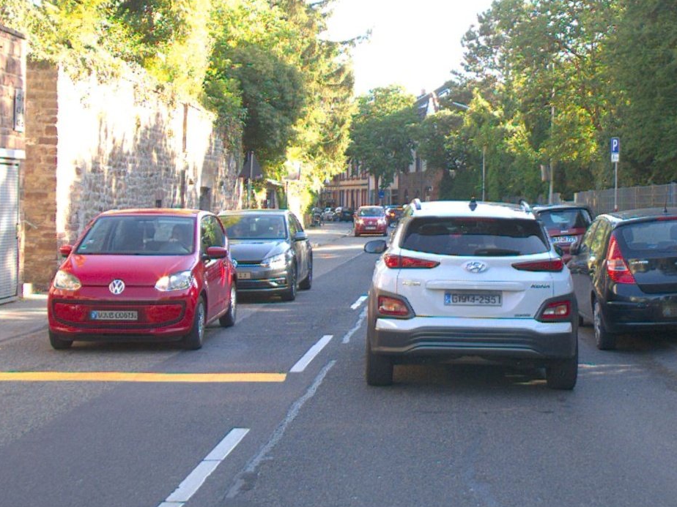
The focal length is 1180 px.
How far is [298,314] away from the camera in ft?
54.1

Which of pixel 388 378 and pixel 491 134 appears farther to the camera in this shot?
pixel 491 134

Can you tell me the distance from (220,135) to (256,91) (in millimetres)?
4690

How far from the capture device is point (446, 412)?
882cm

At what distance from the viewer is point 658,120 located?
100 ft

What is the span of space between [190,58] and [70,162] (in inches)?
468

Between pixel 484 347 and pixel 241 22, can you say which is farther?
pixel 241 22

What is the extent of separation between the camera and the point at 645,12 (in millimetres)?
28607

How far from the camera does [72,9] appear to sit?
22452 millimetres

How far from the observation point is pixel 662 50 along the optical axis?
89.4ft

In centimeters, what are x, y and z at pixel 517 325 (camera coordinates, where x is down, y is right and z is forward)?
(54, 140, 923)

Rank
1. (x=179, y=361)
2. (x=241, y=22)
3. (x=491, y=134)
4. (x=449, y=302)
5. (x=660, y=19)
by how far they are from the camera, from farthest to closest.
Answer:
(x=491, y=134) → (x=241, y=22) → (x=660, y=19) → (x=179, y=361) → (x=449, y=302)

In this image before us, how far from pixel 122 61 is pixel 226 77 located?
51.3 feet

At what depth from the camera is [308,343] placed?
43.5ft

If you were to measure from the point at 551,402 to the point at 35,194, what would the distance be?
1301 centimetres

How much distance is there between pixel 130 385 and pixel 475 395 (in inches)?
113

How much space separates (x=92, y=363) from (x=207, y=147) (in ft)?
69.2

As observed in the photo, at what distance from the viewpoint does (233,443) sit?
299 inches

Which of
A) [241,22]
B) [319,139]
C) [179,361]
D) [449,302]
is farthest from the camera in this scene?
[319,139]

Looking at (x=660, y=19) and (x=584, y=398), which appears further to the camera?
(x=660, y=19)

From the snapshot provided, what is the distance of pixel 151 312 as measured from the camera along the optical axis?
12.4 meters

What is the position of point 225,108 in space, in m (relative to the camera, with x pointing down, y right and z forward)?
(-4.02, -3.28, 34.47)

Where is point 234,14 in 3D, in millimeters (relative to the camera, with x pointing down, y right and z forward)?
(-7821, -3584, 40595)
